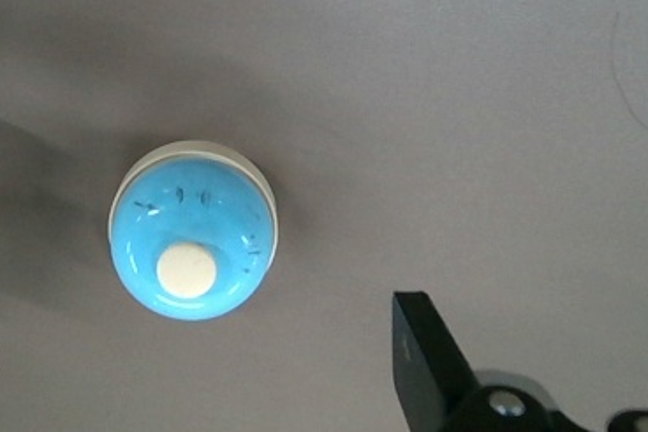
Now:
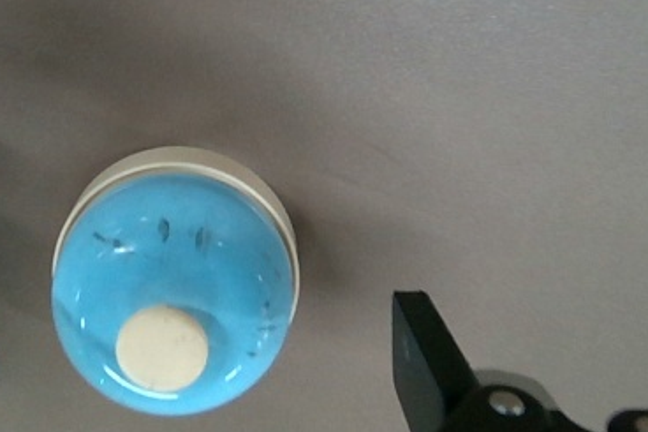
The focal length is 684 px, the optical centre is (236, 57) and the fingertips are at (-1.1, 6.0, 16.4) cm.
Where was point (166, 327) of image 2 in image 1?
[187, 255]
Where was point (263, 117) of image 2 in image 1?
[241, 114]
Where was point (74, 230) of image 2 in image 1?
[121, 203]
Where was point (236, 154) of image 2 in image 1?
[226, 141]
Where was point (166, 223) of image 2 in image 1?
[181, 190]
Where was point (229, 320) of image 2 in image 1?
[229, 248]
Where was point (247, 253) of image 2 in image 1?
[236, 204]
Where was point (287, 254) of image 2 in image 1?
[266, 203]
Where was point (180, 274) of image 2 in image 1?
[193, 222]
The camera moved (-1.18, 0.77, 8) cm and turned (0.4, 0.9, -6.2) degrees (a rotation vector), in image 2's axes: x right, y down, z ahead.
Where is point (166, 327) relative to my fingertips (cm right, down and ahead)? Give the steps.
Same point in image 1: (187, 255)
Lens distortion: small
With the camera's turn undone = (187, 255) rotated by (-0.4, -0.9, 6.2) degrees = (155, 253)
Shift in y = 253 − 327 = -74 px
Pixels from centre = 253 − 57 = 196 px
Depth = (focal length × move down − pixels from centre × move ahead) ÷ shift = (684 × 0.77 − 196 × 8) ÷ (-74) = (526.68 − 1568) ÷ (-74) = -1041.32 ÷ (-74) = 14.1 cm
Right of the camera = (x − centre x) × depth ÷ focal length = (166 − 236) × 14.1 ÷ 684 = -1.4 cm
Down from the camera = (y − centre y) × depth ÷ focal length = (327 − 57) × 14.1 ÷ 684 = 5.6 cm
From the fingertips = (right, down, depth) − fingertips = (-1.4, 5.6, 14.1) − (-1.1, 6.0, 16.4) = (-0.3, -0.4, -2.3) cm
Is that point where the fingertips would close? yes
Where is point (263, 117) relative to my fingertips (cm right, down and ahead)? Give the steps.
Same point in image 1: (241, 114)
Lens distortion: small
With the camera's turn undone = (241, 114) rotated by (-0.4, -0.9, 6.2) degrees = (224, 118)
Shift in x = 224 − 263 = -39 px
Pixels from centre = 224 − 236 = -12 px
Depth = (focal length × move right − pixels from centre × move ahead) ÷ shift = (684 × (-1.18) − (-12) × 8) ÷ (-39) = (-807.12 − (-96)) ÷ (-39) = -711.12 ÷ (-39) = 18.2 cm
Right of the camera = (x − centre x) × depth ÷ focal length = (263 − 236) × 18.2 ÷ 684 = 0.7 cm
Down from the camera = (y − centre y) × depth ÷ focal length = (117 − 57) × 18.2 ÷ 684 = 1.6 cm
From the fingertips = (right, down, depth) − fingertips = (0.7, 1.6, 18.2) − (-1.1, 6.0, 16.4) = (1.8, -4.4, 1.8) cm
Is that point where the fingertips would close? no
